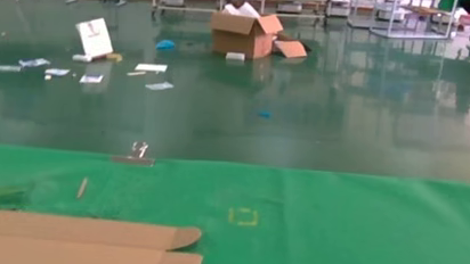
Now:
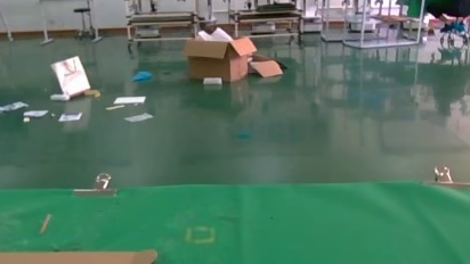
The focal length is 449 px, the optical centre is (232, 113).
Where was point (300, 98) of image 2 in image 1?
[319, 82]
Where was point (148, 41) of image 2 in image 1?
[172, 10]
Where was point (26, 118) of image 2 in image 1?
[48, 76]
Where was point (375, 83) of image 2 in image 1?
[398, 74]
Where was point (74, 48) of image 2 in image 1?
[98, 10]
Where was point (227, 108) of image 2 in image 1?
[247, 85]
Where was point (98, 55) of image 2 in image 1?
[121, 19]
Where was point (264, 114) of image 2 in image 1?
[284, 95]
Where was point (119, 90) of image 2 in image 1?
[139, 56]
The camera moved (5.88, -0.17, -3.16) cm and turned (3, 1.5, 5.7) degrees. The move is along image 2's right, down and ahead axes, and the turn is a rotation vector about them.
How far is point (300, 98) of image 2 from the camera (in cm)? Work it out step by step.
In image 1: (319, 82)
Lens distortion: small
Corrected for the turn = (319, 82) rotated by (-3, -1.5, -5.7) degrees = (304, 98)
Parallax in x = 304 - 300 = 4 px, too small to triangulate
Depth: about 417.0 cm
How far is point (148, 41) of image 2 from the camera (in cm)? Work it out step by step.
In image 1: (172, 10)
Lens distortion: small
Corrected for the turn = (172, 10) rotated by (-3, -1.5, -5.7) degrees = (152, 41)
Parallax in x = 152 - 148 = 4 px, too small to triangulate
Depth: about 625.7 cm
